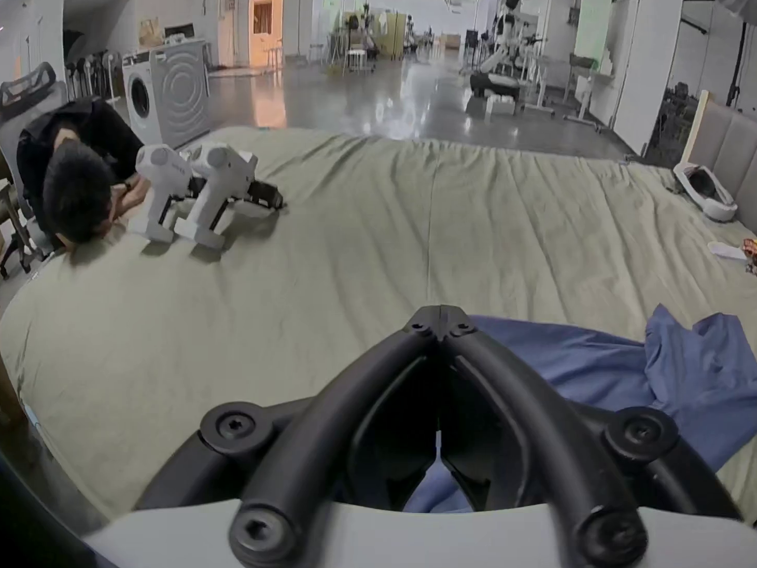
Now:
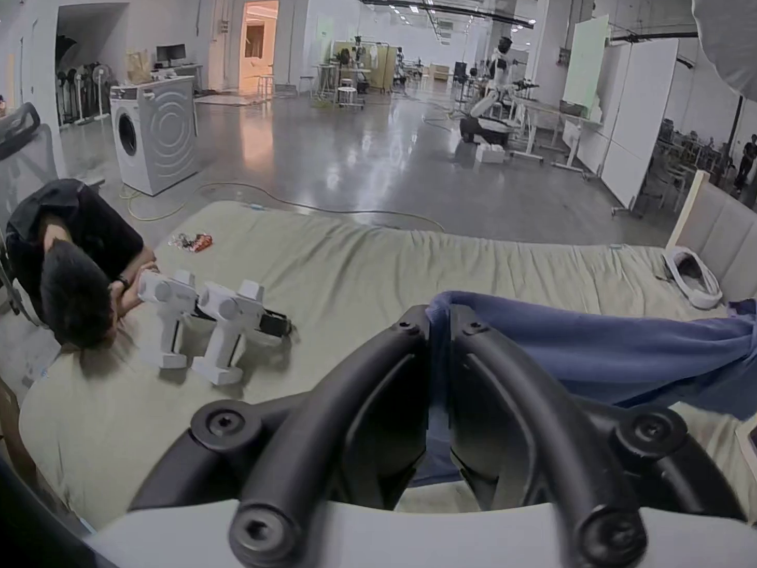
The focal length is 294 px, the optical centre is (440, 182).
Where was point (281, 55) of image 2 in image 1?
[290, 28]
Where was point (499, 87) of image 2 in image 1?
[507, 42]
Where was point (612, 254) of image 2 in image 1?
[620, 167]
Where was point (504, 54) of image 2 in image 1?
[512, 10]
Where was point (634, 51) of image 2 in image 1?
[641, 3]
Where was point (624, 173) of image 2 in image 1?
[634, 121]
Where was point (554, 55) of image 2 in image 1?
[564, 14]
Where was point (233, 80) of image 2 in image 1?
[242, 55]
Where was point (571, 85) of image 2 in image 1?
[581, 41]
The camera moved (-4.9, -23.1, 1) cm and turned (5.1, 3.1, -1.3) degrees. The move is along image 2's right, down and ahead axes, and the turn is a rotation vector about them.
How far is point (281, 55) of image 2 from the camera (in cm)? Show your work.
Match in image 1: (290, 28)
Lens distortion: too large to triangulate
Depth by eye ≈ 567.3 cm
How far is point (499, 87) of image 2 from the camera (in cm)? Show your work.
Match in image 1: (507, 42)
Lens distortion: too large to triangulate
Depth by eye ≈ 379.1 cm
